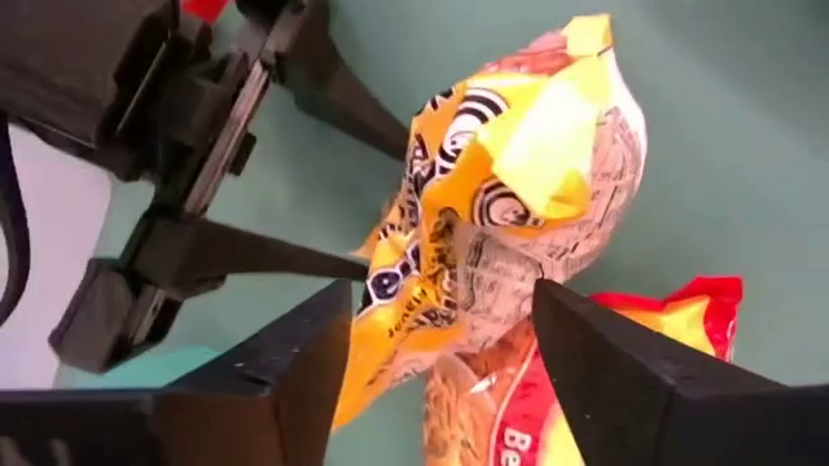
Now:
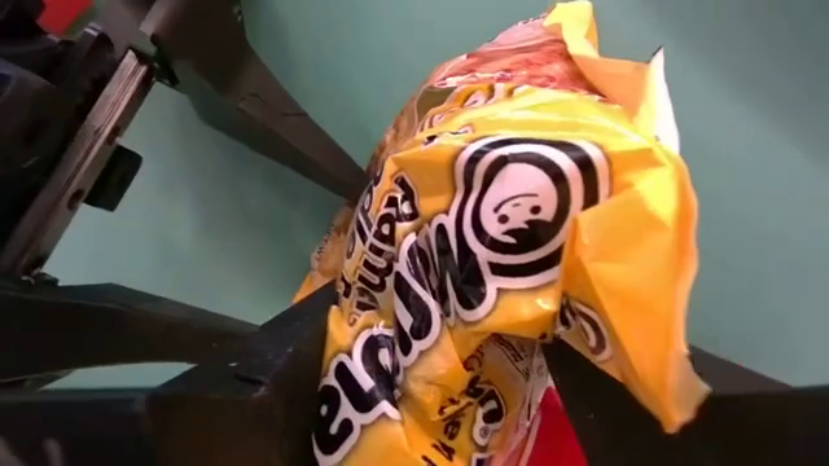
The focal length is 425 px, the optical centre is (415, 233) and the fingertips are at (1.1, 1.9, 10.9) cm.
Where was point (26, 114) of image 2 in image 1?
[211, 110]
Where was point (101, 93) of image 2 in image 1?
[240, 93]
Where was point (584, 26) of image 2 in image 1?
[600, 34]
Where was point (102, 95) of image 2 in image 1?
[241, 94]
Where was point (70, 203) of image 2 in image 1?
[222, 170]
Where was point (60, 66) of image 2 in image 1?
[221, 77]
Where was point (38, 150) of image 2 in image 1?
[213, 132]
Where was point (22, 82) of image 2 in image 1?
[212, 91]
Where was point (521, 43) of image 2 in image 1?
[543, 47]
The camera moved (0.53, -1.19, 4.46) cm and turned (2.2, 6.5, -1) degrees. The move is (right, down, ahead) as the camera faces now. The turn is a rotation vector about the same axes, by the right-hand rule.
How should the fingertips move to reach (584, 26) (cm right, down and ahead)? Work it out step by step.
In image 1: (600, 34)
Lens distortion: small
Without the rotation = (600, 34) rotated by (-2.2, -6.5, 1) degrees = (546, 64)
Shift in x = 546 − 584 = -38 px
Pixels from centre = 546 − 415 = 131 px
Depth = (focal length × move right − pixels from centre × move ahead) ÷ shift = (425 × 0.53 − 131 × 4.46) ÷ (-38) = (225.25 − 584.26) ÷ (-38) = -359.01 ÷ (-38) = 9.4 cm
Right of the camera = (x − centre x) × depth ÷ focal length = (584 − 415) × 9.4 ÷ 425 = 3.7 cm
Down from the camera = (y − centre y) × depth ÷ focal length = (26 − 233) × 9.4 ÷ 425 = -4.6 cm
Offset = (right, down, depth) − fingertips = (3.7, -4.6, 9.4) − (1.1, 1.9, 10.9) = (2.6, -6.5, -1.5) cm
Between the fingers? no
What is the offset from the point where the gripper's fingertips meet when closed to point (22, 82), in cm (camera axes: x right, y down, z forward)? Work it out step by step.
In image 1: (212, 91)
Lens distortion: small
Without the rotation = (212, 91) rotated by (-2.2, -6.5, 1) degrees = (155, 96)
Shift in x = 155 − 22 = 133 px
Pixels from centre = 155 − 415 = -260 px
Depth = (focal length × move right − pixels from centre × move ahead) ÷ shift = (425 × 0.53 − (-260) × 4.46) ÷ 133 = (225.25 − (-1159.6)) ÷ 133 = 1384.85 ÷ 133 = 10.4 cm
Right of the camera = (x − centre x) × depth ÷ focal length = (22 − 415) × 10.4 ÷ 425 = -9.6 cm
Down from the camera = (y − centre y) × depth ÷ focal length = (82 − 233) × 10.4 ÷ 425 = -3.7 cm
Offset = (right, down, depth) − fingertips = (-9.6, -3.7, 10.4) − (1.1, 1.9, 10.9) = (-10.7, -5.6, -0.5) cm
Between the fingers? no
